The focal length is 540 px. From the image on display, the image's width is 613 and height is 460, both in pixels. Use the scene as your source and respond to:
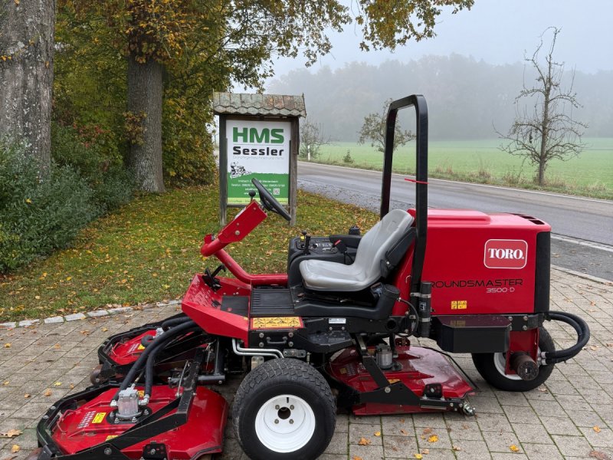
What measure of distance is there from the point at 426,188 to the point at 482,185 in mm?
17724

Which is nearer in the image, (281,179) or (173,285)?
(173,285)

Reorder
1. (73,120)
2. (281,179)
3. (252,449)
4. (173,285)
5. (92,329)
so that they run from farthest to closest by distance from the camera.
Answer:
(73,120), (281,179), (173,285), (92,329), (252,449)

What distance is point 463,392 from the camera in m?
3.57

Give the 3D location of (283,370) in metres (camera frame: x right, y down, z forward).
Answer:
(-0.13, 0.80, 3.08)

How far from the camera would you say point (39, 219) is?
24.8 ft

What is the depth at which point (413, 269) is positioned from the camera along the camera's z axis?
3.38 meters

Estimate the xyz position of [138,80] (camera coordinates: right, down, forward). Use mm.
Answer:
(-3905, -3460, 12562)

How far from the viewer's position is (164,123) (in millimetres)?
14312

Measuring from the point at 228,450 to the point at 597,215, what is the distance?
39.6 ft

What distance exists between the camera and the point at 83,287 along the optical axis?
641 centimetres

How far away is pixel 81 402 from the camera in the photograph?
3406 mm

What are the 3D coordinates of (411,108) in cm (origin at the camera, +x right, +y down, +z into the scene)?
(77, -90, 399)

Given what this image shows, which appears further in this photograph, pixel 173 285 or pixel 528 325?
pixel 173 285

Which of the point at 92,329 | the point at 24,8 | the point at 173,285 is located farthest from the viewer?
the point at 24,8

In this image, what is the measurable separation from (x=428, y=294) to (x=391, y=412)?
0.86 metres

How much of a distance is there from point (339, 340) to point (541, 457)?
134cm

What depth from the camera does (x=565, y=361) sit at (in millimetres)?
4133

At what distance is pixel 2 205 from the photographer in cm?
727

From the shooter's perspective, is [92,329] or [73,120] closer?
[92,329]

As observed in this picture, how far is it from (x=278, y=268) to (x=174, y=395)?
3.99 meters

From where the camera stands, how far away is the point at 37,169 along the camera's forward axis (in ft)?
26.1

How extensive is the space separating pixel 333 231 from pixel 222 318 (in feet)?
21.0
